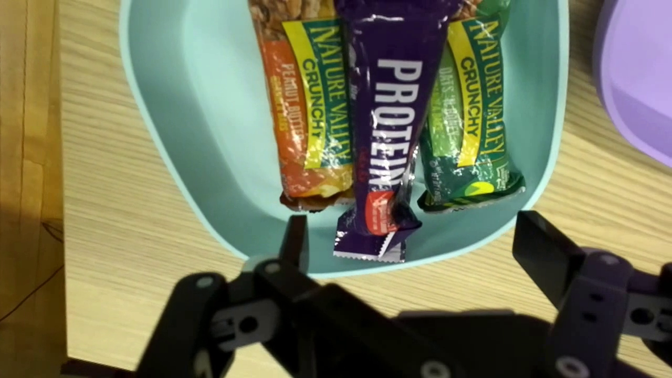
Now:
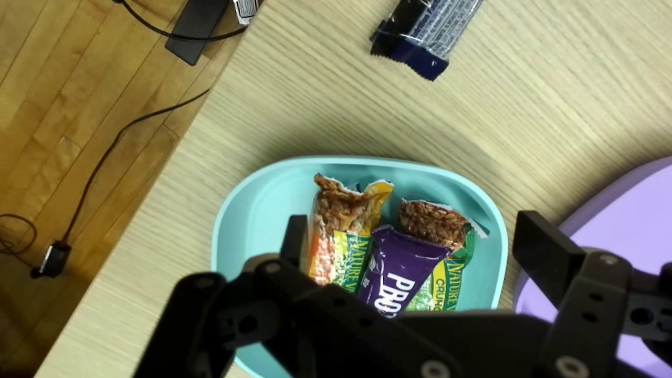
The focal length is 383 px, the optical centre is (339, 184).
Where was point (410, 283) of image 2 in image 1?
[416, 67]
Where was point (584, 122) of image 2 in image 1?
out of view
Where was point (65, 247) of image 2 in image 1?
hidden
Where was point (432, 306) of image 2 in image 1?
[466, 109]
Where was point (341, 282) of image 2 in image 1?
[323, 107]
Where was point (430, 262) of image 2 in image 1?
[435, 23]
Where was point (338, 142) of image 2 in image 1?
out of view
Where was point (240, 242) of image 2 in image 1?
[192, 104]
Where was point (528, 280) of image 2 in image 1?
[609, 14]
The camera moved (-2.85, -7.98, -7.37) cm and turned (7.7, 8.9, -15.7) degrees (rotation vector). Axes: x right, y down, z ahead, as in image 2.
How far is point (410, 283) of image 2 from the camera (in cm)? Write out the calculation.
Match in image 1: (416, 67)
Lens distortion: small
Without the rotation = (416, 67) rotated by (-7.7, -8.9, 15.7) degrees = (375, 139)
Disparity in y = 139 - 283 = -144 px
Pixels from centre = 139 - 184 = -45 px
Depth = (focal length · move down - pixels from centre · move ahead) / disparity = (383 · (-7.98) - (-45) · (-7.37)) / (-144) = (-3056.34 - 331.65) / (-144) = -3387.99 / (-144) = 23.5 cm
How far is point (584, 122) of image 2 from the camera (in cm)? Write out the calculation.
Match in image 1: out of view, so can't triangulate
Depth by eye ≈ 23.8 cm
